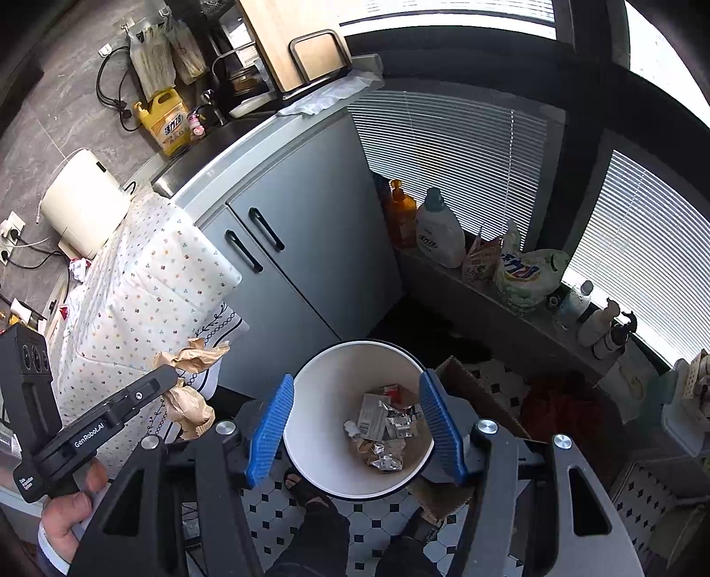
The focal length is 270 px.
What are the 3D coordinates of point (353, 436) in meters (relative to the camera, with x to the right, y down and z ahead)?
(-0.002, 0.290, 0.552)

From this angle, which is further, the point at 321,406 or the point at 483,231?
the point at 483,231

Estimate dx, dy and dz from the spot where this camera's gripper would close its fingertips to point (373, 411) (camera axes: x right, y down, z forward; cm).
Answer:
(4.1, 19.6, 43.5)

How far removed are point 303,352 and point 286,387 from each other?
0.740 m

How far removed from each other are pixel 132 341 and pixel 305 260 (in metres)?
0.423

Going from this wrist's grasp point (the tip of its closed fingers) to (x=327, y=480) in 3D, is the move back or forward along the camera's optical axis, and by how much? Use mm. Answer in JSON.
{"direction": "forward", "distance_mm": 223}

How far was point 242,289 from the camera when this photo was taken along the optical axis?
0.548 m

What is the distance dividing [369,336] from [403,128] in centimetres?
79.0

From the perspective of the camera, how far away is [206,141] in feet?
2.026

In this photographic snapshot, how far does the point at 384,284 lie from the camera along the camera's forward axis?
974 millimetres

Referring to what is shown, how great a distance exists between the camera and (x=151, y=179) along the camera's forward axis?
1.984 ft

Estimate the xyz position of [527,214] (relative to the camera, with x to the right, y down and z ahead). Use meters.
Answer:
(0.421, -0.218, 0.542)

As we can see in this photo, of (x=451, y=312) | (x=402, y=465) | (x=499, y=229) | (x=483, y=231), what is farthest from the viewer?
(x=451, y=312)

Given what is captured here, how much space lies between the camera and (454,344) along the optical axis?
102.6cm

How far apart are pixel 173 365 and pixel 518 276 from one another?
2.215 feet

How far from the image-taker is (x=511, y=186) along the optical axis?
0.520 meters

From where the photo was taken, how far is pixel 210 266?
422 mm

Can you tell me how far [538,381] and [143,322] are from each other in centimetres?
113.8

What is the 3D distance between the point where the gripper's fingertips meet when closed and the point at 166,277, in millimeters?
409

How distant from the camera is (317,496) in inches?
34.66

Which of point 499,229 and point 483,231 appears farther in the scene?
point 483,231

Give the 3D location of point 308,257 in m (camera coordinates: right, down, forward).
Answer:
(-0.110, -0.111, 0.640)

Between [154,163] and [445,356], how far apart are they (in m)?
1.285

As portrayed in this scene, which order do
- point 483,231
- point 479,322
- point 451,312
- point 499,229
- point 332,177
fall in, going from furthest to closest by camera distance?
1. point 451,312
2. point 479,322
3. point 483,231
4. point 499,229
5. point 332,177

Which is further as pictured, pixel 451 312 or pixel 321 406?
pixel 451 312

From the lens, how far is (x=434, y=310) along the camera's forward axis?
1.054 meters

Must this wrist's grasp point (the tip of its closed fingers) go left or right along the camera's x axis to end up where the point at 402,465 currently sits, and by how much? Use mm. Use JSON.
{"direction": "right", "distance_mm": 94}
